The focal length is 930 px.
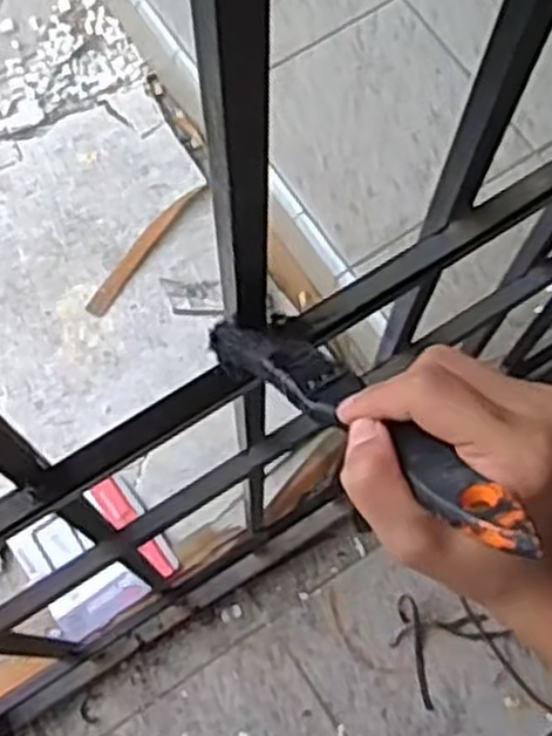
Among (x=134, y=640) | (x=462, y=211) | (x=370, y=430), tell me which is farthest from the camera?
(x=134, y=640)

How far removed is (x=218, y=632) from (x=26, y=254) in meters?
0.556

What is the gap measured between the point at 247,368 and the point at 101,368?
85.1 cm

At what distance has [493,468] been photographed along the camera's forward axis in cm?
29.4

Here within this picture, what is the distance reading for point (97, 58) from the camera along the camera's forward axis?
135.4cm

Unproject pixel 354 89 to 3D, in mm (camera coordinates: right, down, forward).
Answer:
(103, -365, 1220)

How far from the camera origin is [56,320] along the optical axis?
48.23 inches

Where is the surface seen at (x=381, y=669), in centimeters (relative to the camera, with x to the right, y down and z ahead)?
(12.7, 36.4, 112.9)

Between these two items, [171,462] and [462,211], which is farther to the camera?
[171,462]

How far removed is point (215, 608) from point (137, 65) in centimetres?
77.4

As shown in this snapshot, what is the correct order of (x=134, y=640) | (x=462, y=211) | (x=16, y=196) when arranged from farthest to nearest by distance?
(x=16, y=196), (x=134, y=640), (x=462, y=211)

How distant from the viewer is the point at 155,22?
125.4 centimetres

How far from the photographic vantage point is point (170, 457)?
3.880ft

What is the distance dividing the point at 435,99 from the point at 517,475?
101.2cm

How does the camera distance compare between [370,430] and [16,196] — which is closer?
[370,430]

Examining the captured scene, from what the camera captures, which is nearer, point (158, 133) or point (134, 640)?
point (134, 640)

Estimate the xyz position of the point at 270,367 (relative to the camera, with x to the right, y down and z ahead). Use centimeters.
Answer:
(-0.2, 0.0, 37.6)

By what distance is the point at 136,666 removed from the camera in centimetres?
111.9

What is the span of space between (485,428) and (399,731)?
0.915 m

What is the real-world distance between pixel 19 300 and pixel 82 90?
335mm

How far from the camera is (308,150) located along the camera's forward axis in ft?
3.891

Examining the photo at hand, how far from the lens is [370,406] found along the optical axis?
0.316 meters

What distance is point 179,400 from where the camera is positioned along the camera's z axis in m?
0.407
